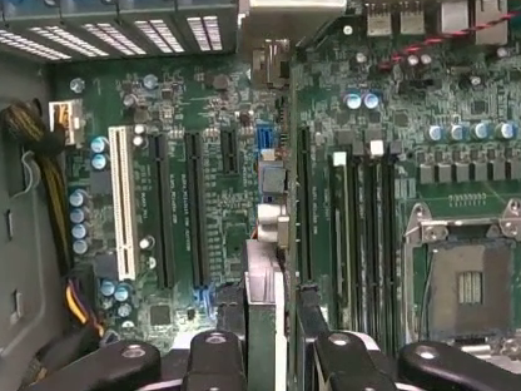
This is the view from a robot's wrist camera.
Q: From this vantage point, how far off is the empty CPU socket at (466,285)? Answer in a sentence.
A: The empty CPU socket at (466,285) is at a depth of 28.7 centimeters.
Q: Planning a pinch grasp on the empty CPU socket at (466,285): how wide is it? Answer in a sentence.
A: The span of the empty CPU socket at (466,285) from edge to edge is 4.8 centimeters.
